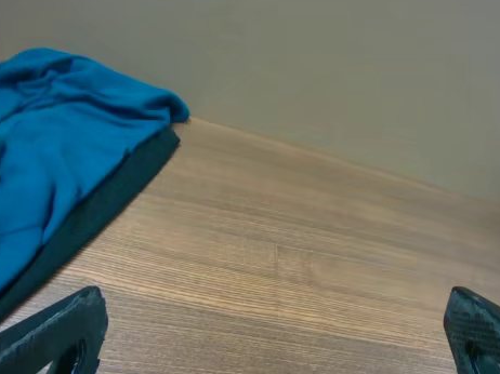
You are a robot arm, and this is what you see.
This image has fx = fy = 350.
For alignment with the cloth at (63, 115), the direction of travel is left.
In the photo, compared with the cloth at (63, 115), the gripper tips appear lower.
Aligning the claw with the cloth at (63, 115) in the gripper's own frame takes 25.9 cm left and 4.2 cm down.
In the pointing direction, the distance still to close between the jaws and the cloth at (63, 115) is 33.8 cm.
